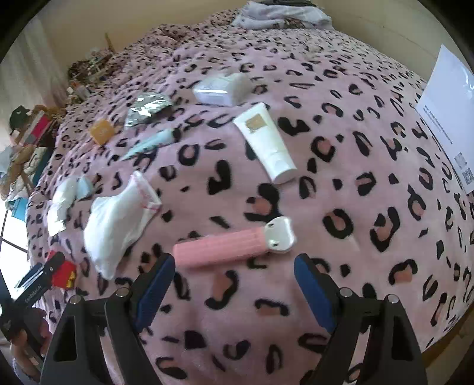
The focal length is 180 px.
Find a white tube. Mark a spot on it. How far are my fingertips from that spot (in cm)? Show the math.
Where the fingertips would meet: at (234, 254), depth ≈ 12.9 cm
White tube: at (266, 142), depth ≈ 18.2 cm
Ahead = object depth - fingertip depth = 18.2 - 12.9 = 5.3 cm
Right of the fingertips ≈ 3.4 cm
Down from the fingertips ≈ -10.2 cm
Straight-line distance = √(ahead² + right² + down²) = √(5.3² + 3.4² + (-10.2)²) = 12.0 cm
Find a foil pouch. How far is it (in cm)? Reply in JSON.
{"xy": [147, 107], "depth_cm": 27.1}
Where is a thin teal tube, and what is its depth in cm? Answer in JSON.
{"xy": [147, 142], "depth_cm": 24.4}
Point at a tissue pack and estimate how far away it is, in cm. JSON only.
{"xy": [220, 88], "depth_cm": 23.2}
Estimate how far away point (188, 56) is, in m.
0.440
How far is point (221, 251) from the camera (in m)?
0.150
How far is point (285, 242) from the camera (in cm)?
14.0
